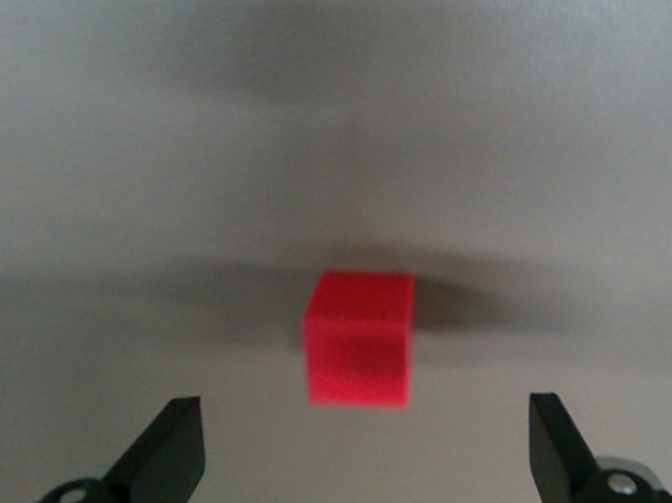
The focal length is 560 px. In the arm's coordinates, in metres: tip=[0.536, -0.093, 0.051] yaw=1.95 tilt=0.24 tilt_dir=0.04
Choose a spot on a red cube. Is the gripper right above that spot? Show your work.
Red cube: pixel (360, 311)
Going straight down, the gripper lands at: (375, 358)
Gap right in the picture ≈ -0.007 m
Gap up in the picture ≈ 0.013 m
Picture right, in the arm's axes = (cos(yaw), sin(yaw)) = (cos(1.95), sin(1.95)) = (-0.370, 0.929)
Picture up, in the arm's axes = (-sin(yaw), cos(yaw)) = (-0.929, -0.370)
Move = gap right × picture right + gap up × picture up = -0.007 × (-0.370, 0.929) + 0.013 × (-0.929, -0.370) = (-0.009, -0.011) m
Target = tip + move = (0.536, -0.093) + (-0.009, -0.011) = (0.527, -0.104) m
Distance to move = √((-0.009)² + (-0.011)²) = 0.014 m
Lined up (within 0.02 m)? 0.014 < 0.02, so yes
